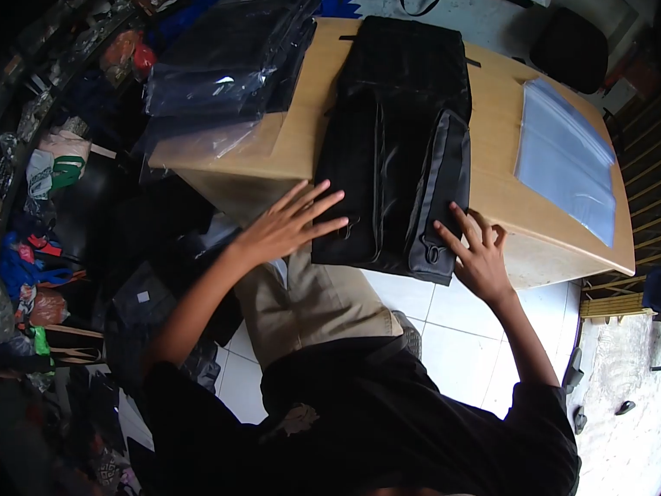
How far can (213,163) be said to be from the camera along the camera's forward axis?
455mm

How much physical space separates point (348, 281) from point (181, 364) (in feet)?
1.148

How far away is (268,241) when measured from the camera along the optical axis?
0.395 m

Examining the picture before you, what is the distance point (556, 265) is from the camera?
0.527 metres

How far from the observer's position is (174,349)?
0.335 metres

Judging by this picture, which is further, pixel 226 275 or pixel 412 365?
pixel 412 365

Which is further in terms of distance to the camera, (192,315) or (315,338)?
(315,338)

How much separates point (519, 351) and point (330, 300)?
36.7 cm

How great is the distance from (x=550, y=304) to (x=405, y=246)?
1.256 metres

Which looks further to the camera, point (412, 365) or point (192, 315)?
point (412, 365)

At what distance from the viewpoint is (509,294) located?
35.9 cm

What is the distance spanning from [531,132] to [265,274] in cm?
73.1

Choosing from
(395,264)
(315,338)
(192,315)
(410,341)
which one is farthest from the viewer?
(410,341)

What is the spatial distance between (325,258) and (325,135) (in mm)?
211

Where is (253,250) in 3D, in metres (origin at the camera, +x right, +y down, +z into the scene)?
(-0.116, 0.004, 0.390)

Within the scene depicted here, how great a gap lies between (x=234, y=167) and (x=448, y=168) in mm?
372

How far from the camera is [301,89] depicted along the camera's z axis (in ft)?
1.578

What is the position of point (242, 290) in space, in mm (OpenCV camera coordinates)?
(-235, 109, 677)

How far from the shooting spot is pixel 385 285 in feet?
3.863

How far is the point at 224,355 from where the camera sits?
114.7cm

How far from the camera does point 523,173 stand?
1.322ft

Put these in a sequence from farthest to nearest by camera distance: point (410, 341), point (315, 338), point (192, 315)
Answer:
point (410, 341) → point (315, 338) → point (192, 315)

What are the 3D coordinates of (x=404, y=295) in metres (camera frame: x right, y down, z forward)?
(0.327, 0.211, 1.134)
